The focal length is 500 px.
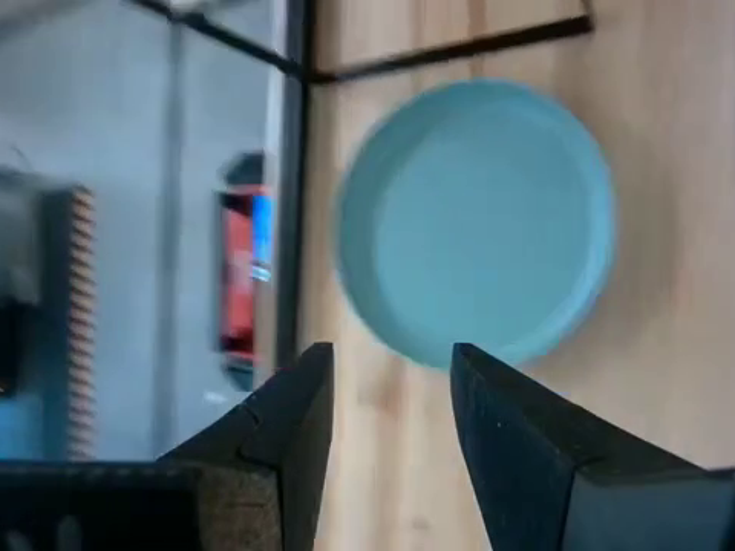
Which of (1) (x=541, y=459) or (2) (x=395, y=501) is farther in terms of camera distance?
(2) (x=395, y=501)

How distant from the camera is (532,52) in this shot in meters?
0.313

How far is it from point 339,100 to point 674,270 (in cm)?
26.1

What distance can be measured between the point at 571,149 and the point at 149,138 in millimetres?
1977

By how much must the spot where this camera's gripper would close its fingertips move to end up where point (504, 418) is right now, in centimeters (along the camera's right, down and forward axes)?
(1.4, 0.2, -3.2)

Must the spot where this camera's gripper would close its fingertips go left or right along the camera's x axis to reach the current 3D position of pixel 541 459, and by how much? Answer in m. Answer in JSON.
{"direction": "right", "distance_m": 0.017}

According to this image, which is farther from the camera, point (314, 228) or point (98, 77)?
point (98, 77)

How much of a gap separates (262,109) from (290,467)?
168.2 centimetres

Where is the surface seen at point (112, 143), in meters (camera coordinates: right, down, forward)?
(-1.088, -0.564, 2.079)

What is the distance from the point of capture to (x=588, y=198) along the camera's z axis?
291 millimetres

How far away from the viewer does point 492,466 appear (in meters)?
0.083

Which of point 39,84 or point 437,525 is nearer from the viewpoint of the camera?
point 437,525

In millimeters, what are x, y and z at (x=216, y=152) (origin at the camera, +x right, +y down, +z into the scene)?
(-530, -432, 1730)

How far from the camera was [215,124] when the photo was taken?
173.6 centimetres

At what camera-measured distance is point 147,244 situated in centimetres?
194.3

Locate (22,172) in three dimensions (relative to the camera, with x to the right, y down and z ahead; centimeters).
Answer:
(-179.5, -53.7, 251.1)

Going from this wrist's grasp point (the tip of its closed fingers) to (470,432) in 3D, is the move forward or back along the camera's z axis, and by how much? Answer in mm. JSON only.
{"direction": "back", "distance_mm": 18}

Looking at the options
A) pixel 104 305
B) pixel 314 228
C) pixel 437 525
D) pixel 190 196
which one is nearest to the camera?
pixel 437 525

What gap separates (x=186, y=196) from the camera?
181.7 cm

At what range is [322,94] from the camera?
39.8 centimetres

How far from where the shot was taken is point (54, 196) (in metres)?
2.327

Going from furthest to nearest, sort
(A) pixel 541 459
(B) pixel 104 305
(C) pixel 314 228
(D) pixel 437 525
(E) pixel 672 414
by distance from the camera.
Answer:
(B) pixel 104 305 → (C) pixel 314 228 → (D) pixel 437 525 → (E) pixel 672 414 → (A) pixel 541 459

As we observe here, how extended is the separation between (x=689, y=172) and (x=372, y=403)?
249 mm

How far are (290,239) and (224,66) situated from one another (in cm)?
155.2

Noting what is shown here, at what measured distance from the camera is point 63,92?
229.4cm

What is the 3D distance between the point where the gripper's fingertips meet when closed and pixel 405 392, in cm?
25.8

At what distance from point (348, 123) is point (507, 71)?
0.124m
